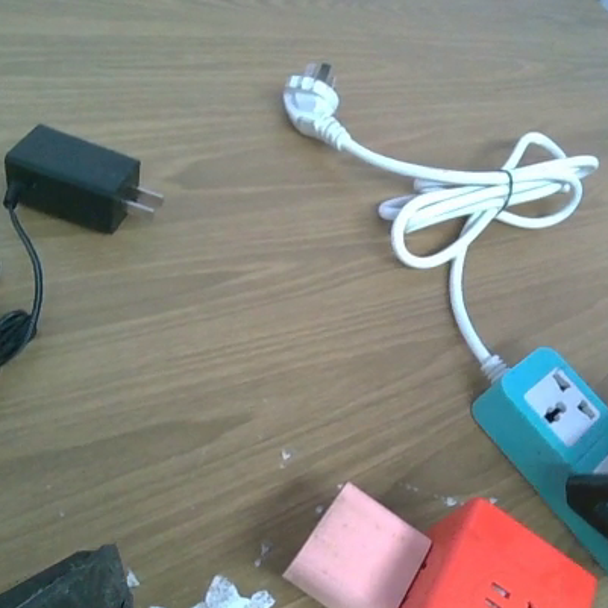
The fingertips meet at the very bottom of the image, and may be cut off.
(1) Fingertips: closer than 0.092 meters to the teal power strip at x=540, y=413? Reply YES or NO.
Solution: NO
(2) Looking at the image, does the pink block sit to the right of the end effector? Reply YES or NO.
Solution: NO
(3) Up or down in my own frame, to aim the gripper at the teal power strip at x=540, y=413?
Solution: down
